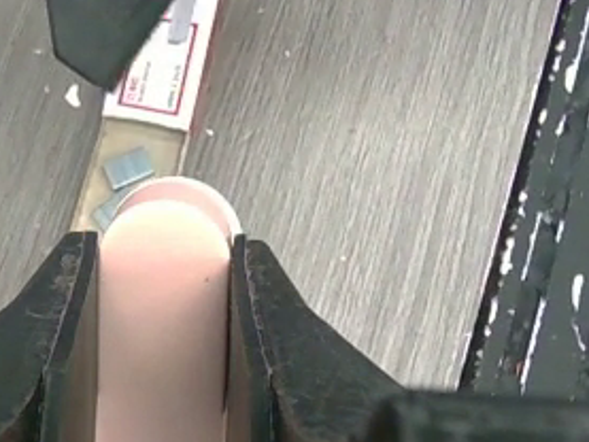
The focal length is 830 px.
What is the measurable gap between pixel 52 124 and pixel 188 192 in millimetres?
238

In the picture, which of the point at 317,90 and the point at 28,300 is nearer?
the point at 28,300

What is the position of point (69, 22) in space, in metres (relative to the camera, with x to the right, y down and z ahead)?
(-0.039, -0.035, 0.141)

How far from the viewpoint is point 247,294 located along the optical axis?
0.114m

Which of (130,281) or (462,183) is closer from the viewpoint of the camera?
(130,281)

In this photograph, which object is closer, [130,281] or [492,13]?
[130,281]

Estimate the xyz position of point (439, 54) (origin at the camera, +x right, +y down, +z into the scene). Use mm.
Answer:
(62, -74, 374)

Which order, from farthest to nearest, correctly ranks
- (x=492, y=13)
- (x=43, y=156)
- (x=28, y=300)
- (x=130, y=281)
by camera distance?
(x=492, y=13) > (x=43, y=156) > (x=130, y=281) > (x=28, y=300)

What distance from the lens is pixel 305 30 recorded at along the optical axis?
372mm

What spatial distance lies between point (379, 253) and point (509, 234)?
0.178 feet

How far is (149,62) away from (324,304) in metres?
0.126

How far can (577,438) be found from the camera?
0.121 feet

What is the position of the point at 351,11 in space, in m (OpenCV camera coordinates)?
(0.025, -0.094, 0.375)

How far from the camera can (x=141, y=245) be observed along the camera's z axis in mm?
131

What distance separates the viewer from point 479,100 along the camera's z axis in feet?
1.220

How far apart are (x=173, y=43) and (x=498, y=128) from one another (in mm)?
144

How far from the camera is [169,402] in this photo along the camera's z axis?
0.137m

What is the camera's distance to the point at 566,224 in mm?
365

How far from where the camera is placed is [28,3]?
0.365 meters

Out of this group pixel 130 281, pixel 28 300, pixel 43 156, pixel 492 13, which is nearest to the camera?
pixel 28 300

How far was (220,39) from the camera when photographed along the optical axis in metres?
0.369

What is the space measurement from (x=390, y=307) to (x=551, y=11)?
15.0 cm

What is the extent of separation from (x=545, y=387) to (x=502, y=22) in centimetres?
15.6
